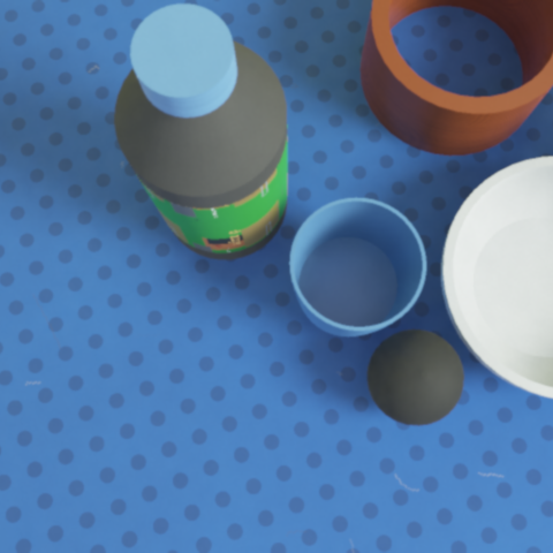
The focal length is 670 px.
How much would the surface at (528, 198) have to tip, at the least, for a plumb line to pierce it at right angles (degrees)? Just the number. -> 46
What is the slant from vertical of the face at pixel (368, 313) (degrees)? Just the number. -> 90
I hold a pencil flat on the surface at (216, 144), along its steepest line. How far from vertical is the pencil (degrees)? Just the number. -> 33
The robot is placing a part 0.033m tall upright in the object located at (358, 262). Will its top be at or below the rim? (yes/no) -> Yes
